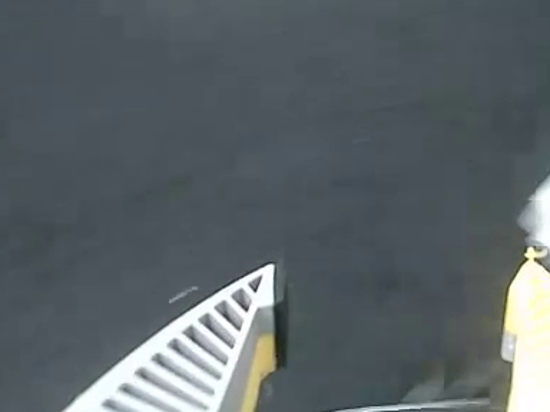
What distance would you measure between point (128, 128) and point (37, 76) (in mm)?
45

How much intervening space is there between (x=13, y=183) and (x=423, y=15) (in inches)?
6.64

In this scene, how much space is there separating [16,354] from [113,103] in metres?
0.094

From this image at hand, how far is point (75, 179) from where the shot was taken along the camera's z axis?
23.3cm

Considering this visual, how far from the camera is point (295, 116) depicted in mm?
240

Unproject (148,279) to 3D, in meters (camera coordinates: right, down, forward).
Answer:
(-0.041, 0.024, 0.215)

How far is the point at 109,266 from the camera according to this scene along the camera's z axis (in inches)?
8.58

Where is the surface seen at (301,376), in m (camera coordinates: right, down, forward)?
(0.008, 0.051, 0.197)

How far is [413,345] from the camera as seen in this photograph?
0.652ft

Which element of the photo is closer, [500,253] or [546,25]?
[500,253]

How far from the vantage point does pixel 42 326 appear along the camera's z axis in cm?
21.0

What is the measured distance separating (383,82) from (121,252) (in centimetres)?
11.4

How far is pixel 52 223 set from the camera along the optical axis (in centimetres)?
22.6

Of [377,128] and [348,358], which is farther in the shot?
[377,128]

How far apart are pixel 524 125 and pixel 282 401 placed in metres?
0.129

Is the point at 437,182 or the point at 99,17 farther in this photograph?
the point at 99,17

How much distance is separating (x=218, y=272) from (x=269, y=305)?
104 millimetres

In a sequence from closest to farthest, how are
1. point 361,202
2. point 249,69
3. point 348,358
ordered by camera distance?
point 348,358
point 361,202
point 249,69

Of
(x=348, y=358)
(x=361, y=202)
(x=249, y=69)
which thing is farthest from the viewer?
(x=249, y=69)

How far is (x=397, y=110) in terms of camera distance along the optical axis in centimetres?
23.8

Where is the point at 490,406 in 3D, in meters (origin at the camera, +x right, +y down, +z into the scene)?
(0.062, 0.058, 0.189)

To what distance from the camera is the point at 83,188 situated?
0.232m

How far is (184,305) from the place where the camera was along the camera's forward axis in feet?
0.689
